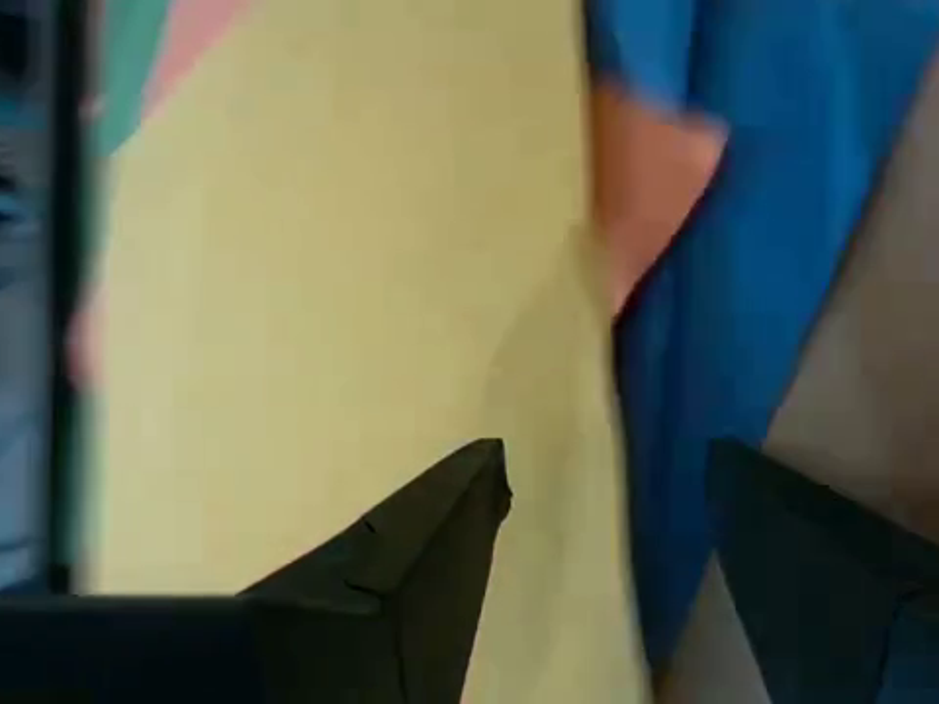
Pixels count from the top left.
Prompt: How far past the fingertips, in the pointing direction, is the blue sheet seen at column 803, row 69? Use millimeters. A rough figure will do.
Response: 19 mm

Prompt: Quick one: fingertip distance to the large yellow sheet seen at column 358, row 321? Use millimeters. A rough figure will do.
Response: 95 mm

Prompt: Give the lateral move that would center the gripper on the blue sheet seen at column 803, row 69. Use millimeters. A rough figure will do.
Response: Right 32 mm

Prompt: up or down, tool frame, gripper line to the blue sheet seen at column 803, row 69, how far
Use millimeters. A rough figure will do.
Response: Up 65 mm

